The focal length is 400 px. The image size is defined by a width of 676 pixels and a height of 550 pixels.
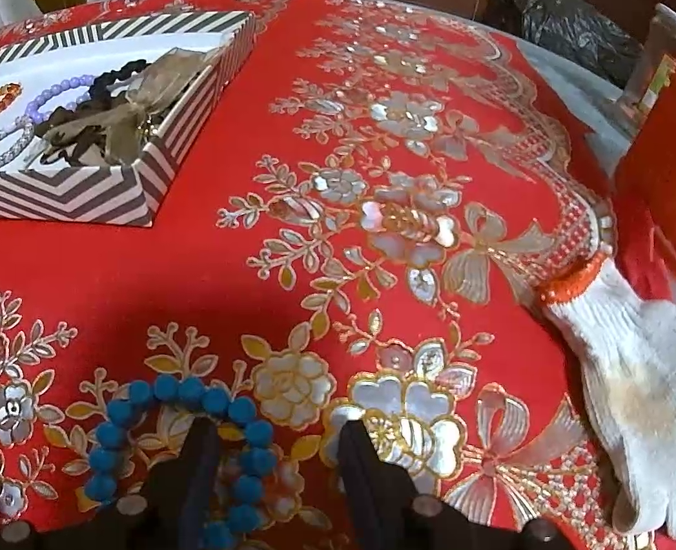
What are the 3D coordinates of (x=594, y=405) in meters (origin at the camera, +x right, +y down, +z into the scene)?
(0.111, 0.049, 0.134)

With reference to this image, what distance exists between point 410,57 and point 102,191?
305mm

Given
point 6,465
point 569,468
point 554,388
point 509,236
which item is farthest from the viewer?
point 509,236

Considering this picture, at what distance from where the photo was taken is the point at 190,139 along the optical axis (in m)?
0.200

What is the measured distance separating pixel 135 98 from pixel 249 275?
4.73 inches

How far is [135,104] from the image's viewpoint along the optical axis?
17.5 centimetres

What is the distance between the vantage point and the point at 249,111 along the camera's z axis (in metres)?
0.236

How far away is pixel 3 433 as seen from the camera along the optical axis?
0.332 ft

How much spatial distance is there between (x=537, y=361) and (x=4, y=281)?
0.250m

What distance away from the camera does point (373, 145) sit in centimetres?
22.7

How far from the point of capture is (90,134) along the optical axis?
142 mm

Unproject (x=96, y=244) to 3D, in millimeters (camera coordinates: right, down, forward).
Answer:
(-111, -17, 159)

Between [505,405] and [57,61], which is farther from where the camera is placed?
[57,61]

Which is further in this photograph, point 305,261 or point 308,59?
point 308,59

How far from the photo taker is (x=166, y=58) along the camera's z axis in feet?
0.637

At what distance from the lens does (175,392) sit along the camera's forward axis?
120mm

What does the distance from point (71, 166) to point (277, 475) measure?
14.9 cm
